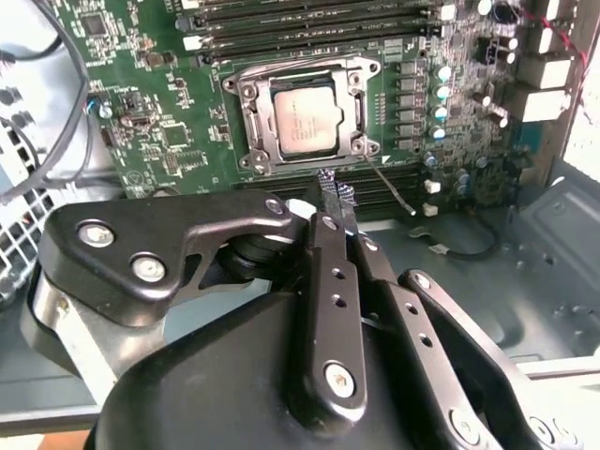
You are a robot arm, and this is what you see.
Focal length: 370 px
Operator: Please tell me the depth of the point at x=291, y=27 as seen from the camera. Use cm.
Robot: 22.3 cm.
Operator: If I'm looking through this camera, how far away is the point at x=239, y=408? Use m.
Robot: 0.059 m.
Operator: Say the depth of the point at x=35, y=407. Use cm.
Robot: 18.5 cm.
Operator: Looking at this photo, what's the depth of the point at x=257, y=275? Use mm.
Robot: 109 mm.
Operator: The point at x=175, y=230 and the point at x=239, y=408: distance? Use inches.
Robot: 1.7 in.
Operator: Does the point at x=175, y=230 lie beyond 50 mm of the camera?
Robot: Yes.
